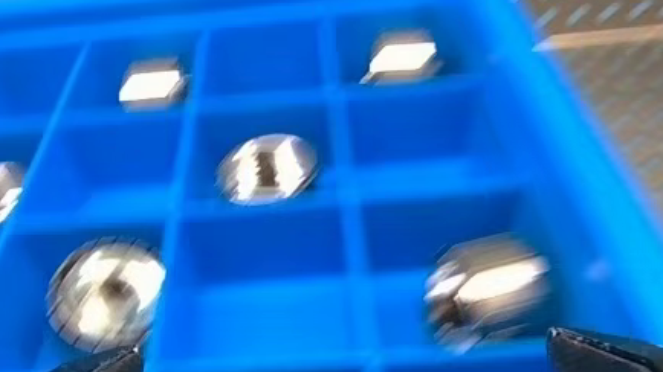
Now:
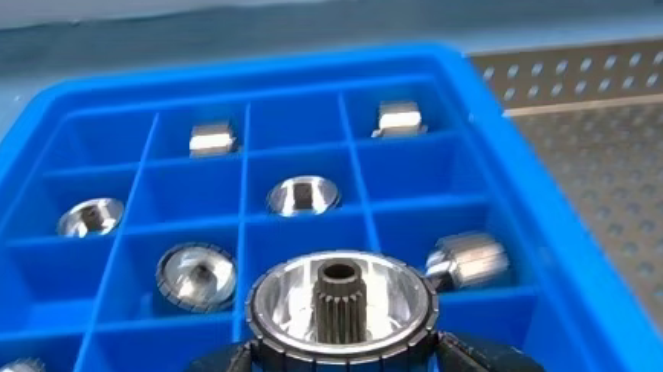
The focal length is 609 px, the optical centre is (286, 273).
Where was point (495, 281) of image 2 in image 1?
[526, 321]
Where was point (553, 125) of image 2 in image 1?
[603, 61]
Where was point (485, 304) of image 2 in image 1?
[506, 366]
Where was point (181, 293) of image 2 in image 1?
[82, 323]
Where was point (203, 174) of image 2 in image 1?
[134, 135]
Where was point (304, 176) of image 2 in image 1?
[274, 135]
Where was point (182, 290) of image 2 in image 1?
[84, 317]
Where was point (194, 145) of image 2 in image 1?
[126, 94]
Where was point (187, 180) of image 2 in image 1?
[112, 143]
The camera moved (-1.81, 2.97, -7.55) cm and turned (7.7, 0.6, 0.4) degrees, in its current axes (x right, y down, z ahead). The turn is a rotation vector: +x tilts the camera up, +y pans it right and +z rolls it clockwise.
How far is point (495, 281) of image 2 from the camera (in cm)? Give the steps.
Same point in image 1: (526, 321)
Lens distortion: small
With the camera's turn undone = (526, 321) rotated by (-7.7, -0.6, -0.4) degrees = (524, 403)
Disparity in y = 403 - 281 = 122 px
Pixels from centre = 403 - 273 = 130 px
Depth = (focal length * move down - pixels from centre * move ahead) / disparity = (609 * 2.97 - 130 * (-7.55)) / 122 = (1808.73 - (-981.5)) / 122 = 2790.23 / 122 = 22.9 cm
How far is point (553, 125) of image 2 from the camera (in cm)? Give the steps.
Same point in image 1: (603, 61)
Lens distortion: small
With the camera's turn undone = (603, 61) rotated by (-7.7, -0.6, -0.4) degrees = (582, 148)
Disparity in x = 582 - 553 = 29 px
Pixels from centre = 582 - 286 = 296 px
Depth = (focal length * move right - pixels from centre * move ahead) / disparity = (609 * (-1.81) - 296 * (-7.55)) / 29 = (-1102.29 - (-2234.8)) / 29 = 1132.51 / 29 = 39.1 cm
